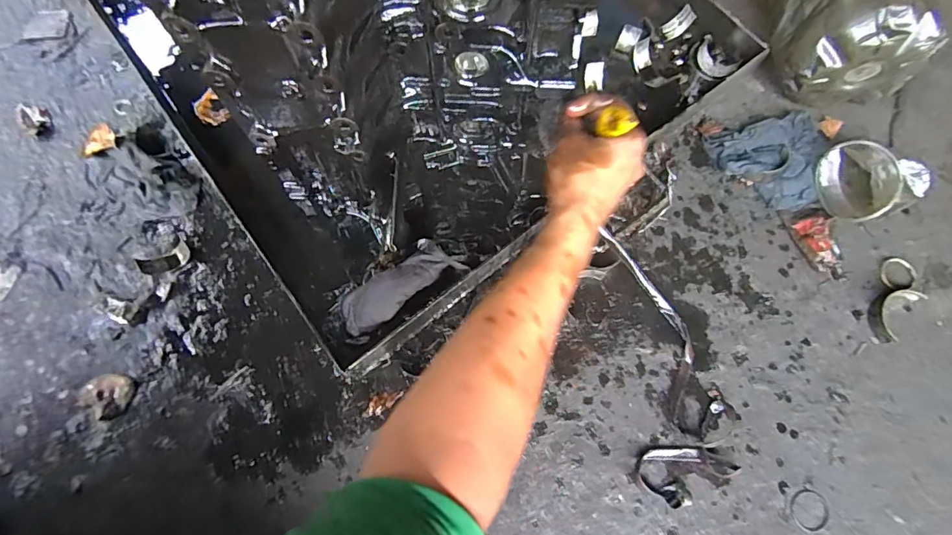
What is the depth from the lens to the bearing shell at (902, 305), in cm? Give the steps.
Edges: (909, 287), (875, 335)
Physical span across the view ~ 6.9 cm
Span in the image = sqrt((909 - 875)**2 + (335 - 287)**2) = 59 px
Focal length ~ 480 px
Distance from the camera = focal length * physical span / span in the image = 480 * 6.9 / 59 = 56.1 cm
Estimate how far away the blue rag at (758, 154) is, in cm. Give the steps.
Edges: (703, 145), (830, 145)
Physical span across the view ~ 16.7 cm
Span in the image = 830 - 703 = 127 px
Distance from the camera = focal length * physical span / span in the image = 480 * 16.7 / 127 = 63.1 cm
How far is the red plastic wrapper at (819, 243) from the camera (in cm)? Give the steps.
Edges: (815, 215), (834, 279)
Physical span across the view ~ 8.3 cm
Span in the image = sqrt((834 - 815)**2 + (279 - 215)**2) = 67 px
Distance from the camera = focal length * physical span / span in the image = 480 * 8.3 / 67 = 59.5 cm
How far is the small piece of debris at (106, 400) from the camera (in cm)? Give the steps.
Edges: (77, 394), (135, 394)
Physical span across the view ~ 6.5 cm
Span in the image = 135 - 77 = 58 px
Distance from the camera = focal length * physical span / span in the image = 480 * 6.5 / 58 = 53.8 cm
